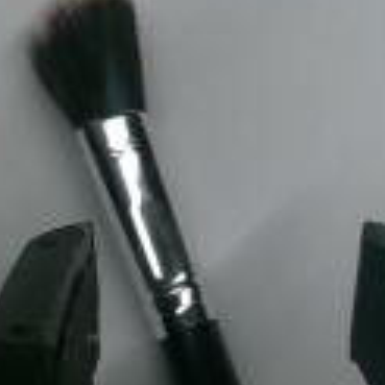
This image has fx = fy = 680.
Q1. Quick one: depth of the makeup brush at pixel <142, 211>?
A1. roughly 13.6 cm

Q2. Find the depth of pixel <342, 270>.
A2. roughly 14.3 cm

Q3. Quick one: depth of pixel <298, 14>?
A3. roughly 16.3 cm

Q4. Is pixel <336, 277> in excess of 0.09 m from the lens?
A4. yep

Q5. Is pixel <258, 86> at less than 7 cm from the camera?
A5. nope

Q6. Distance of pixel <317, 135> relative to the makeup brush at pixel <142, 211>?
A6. roughly 4.4 cm

